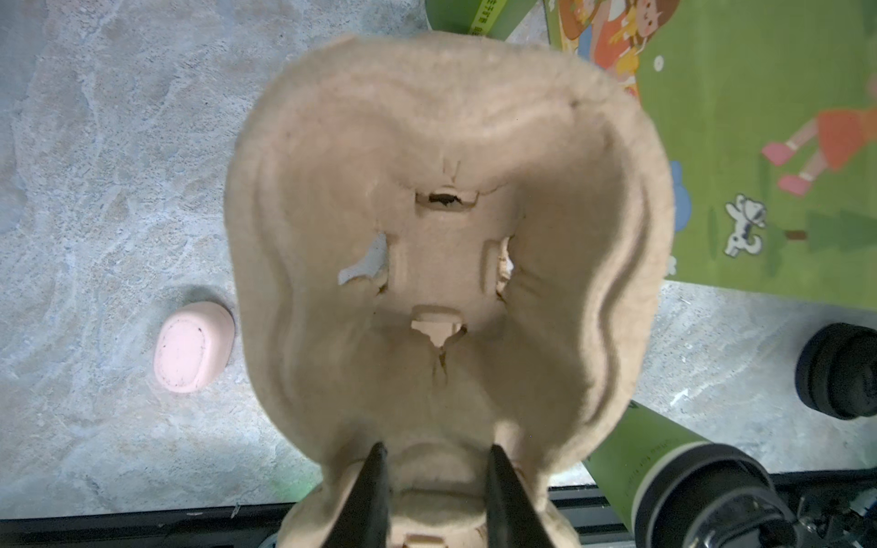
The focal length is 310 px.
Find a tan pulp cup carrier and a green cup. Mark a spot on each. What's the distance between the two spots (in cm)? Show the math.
Tan pulp cup carrier: at (449, 189), depth ≈ 9.4 cm
Green cup: at (482, 18), depth ≈ 17.2 cm
Offset in the image plane ≈ 11.4 cm
Depth offset = 17.2 - 9.4 = 7.8 cm
Total distance = sqrt(offset in the image plane^2 + depth offset^2) = sqrt(11.4^2 + 7.8^2) = 13.8 cm
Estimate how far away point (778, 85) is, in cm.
12.2
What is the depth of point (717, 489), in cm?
16.8
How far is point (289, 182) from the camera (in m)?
0.071
